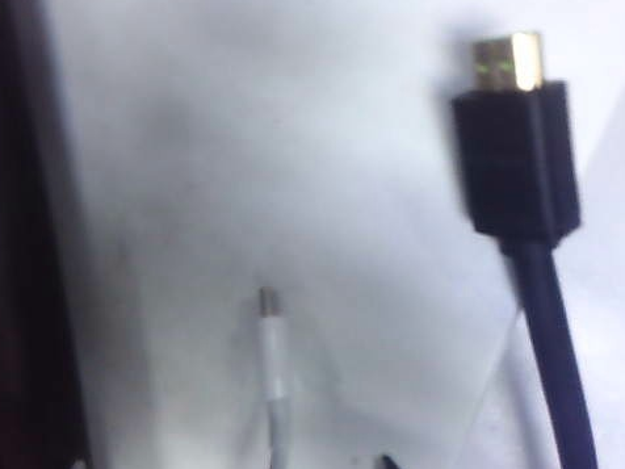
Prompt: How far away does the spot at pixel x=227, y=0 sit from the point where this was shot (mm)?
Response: roughly 137 millimetres

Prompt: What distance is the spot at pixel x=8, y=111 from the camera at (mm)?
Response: roughly 127 millimetres

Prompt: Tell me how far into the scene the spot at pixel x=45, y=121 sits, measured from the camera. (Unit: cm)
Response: roughly 14.6 centimetres

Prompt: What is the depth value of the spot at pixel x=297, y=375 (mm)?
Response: roughly 142 millimetres

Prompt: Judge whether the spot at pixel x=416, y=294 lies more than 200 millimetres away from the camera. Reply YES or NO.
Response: NO

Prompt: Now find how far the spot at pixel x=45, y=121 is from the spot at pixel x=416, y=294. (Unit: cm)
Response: roughly 10.0 centimetres

